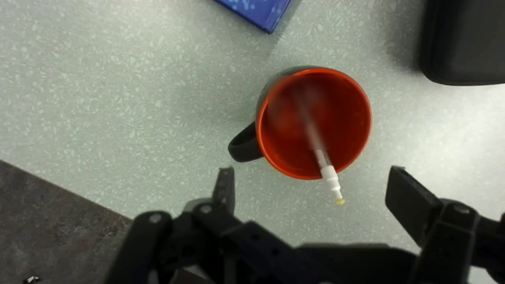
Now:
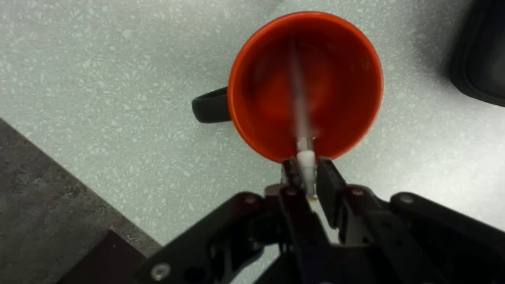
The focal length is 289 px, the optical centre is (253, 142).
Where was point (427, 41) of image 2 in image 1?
[397, 47]
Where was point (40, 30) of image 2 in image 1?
[91, 118]
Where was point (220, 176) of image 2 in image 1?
[257, 194]
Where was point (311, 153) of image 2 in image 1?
[331, 167]
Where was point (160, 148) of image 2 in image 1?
[204, 184]
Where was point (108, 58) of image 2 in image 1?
[148, 125]
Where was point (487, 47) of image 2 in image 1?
[443, 49]
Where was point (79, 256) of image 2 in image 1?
out of view
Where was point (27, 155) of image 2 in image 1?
[63, 208]
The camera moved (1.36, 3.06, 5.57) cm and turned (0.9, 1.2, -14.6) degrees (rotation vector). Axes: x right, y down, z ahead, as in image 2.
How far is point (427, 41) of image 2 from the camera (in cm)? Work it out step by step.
Match in image 1: (397, 47)
Lens distortion: small
With the camera's turn undone = (397, 47) rotated by (-0.9, -1.2, 14.6) degrees = (407, 91)
Parallax in y = 91 - 41 = 50 px
Pixels from centre = 91 - 142 = -51 px
Depth = (focal length * move down - pixels from centre * move ahead) / parallax = (289 * 3.06 - (-51) * 5.57) / 50 = (884.34 - (-284.07)) / 50 = 1168.41 / 50 = 23.4 cm
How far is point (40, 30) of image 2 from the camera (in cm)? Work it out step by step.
Match in image 1: (91, 118)
Lens distortion: small
With the camera's turn undone = (91, 118) rotated by (-0.9, -1.2, 14.6) degrees = (94, 81)
Parallax in x = 94 - 40 = 54 px
Pixels from centre = 94 - 253 = -159 px
Depth = (focal length * move right - pixels from centre * move ahead) / parallax = (289 * 1.36 - (-159) * 5.57) / 54 = (393.04 - (-885.63)) / 54 = 1278.67 / 54 = 23.7 cm
